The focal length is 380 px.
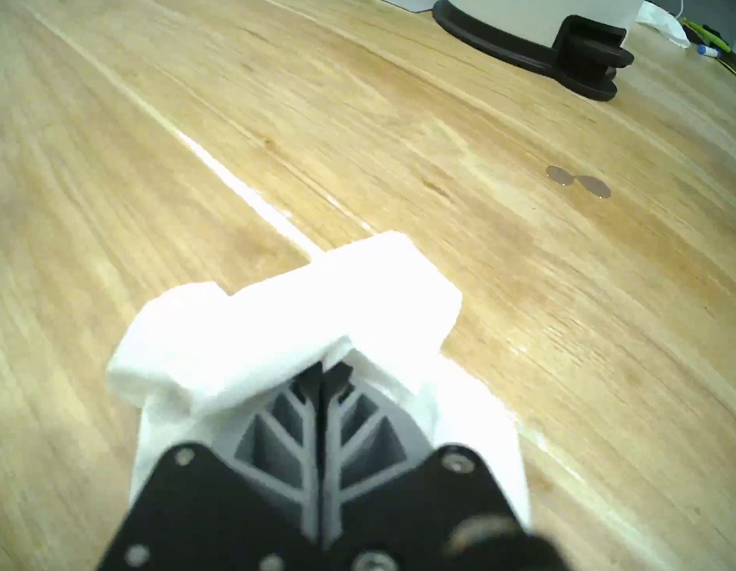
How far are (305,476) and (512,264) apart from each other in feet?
0.407

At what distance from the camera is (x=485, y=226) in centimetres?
17.4

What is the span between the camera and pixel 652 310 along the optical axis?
0.539 ft

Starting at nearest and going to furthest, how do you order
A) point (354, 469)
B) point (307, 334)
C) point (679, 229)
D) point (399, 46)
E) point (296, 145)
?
point (354, 469), point (307, 334), point (296, 145), point (679, 229), point (399, 46)

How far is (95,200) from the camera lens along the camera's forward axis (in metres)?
0.142

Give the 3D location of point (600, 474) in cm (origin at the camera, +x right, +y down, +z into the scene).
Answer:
(7.6, 6.0, 11.8)

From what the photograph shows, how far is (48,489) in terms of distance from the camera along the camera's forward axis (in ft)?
0.275

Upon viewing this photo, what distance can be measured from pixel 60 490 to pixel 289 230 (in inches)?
4.57

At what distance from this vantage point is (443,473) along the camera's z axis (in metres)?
0.074

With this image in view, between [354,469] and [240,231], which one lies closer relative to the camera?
[354,469]

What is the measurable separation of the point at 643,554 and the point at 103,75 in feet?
1.127

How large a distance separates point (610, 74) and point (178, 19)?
0.355 meters

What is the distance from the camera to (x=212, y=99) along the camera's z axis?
7.76 inches

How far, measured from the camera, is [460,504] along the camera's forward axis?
0.067 metres

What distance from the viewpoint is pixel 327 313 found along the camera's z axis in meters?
0.112

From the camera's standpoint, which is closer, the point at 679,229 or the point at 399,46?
the point at 679,229

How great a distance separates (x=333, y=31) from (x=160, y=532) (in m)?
0.324

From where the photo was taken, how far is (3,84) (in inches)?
7.18

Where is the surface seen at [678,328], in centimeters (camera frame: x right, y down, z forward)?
(13.9, 1.9, 16.2)

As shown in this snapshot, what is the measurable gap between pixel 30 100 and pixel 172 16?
143mm

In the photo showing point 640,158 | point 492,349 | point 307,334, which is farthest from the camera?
point 640,158

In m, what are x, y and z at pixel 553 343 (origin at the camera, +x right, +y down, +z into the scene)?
(0.069, 0.021, 0.144)

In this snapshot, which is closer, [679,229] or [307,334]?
[307,334]
